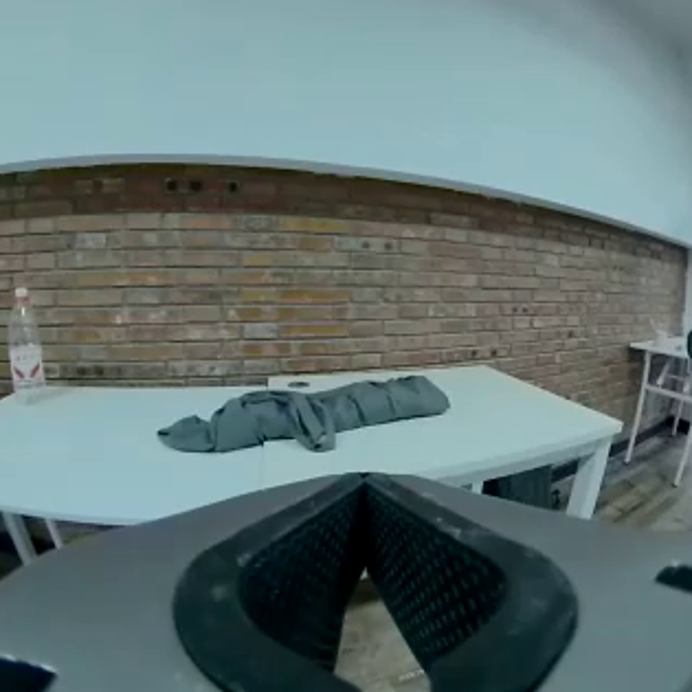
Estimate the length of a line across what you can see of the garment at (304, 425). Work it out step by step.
Real size ≈ 10.7 cm
Edges: (301, 391), (306, 446)
Apparent size = √((306 - 301)² + (446 - 391)²) = 55 px
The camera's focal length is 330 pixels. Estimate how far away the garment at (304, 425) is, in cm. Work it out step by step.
Depth = focal length × real size / apparent size = 330 × 10.7 / 55 = 64.2 cm
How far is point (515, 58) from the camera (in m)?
1.09
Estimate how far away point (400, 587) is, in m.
0.08
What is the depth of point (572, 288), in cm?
146.6
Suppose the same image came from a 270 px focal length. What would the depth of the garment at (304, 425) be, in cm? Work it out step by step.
Depth = focal length × real size / apparent size = 270 × 10.7 / 55 = 52.5 cm
